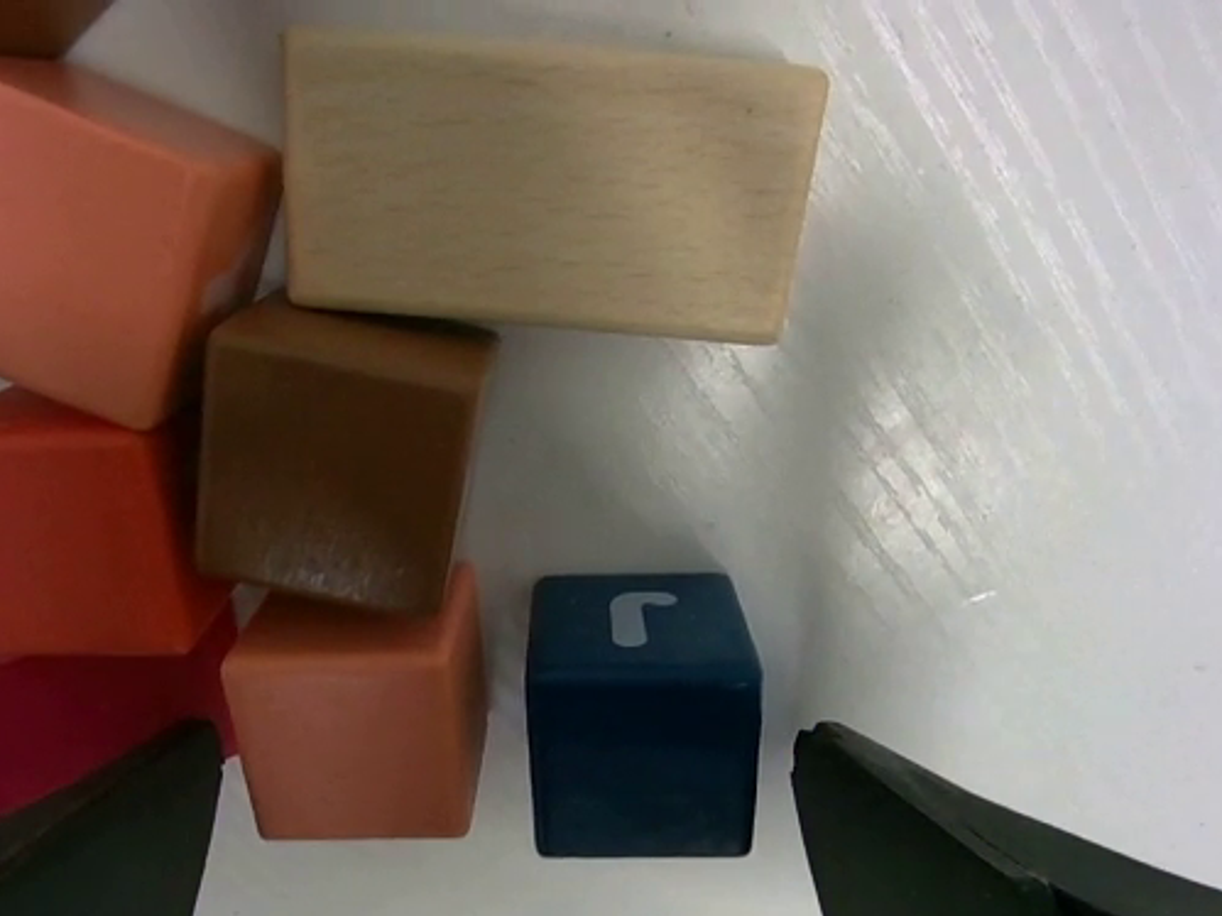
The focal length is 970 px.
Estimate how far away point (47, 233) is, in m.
0.098
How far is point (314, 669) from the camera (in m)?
0.119
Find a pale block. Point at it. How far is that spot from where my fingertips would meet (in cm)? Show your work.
Where the fingertips would meet: pixel (504, 740), depth ~ 14.9 cm
Pale block: pixel (500, 182), depth ~ 10.7 cm
Ahead = object depth - fingertip depth = 10.7 - 14.9 = -4.2 cm
Right of the fingertips ~ 0.0 cm
Down from the fingertips ~ -6.8 cm
Total distance = sqrt(ahead**2 + right**2 + down**2) = sqrt((-4.2)**2 + 0.0**2 + (-6.8)**2) = 8.0 cm
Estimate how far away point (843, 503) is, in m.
0.137
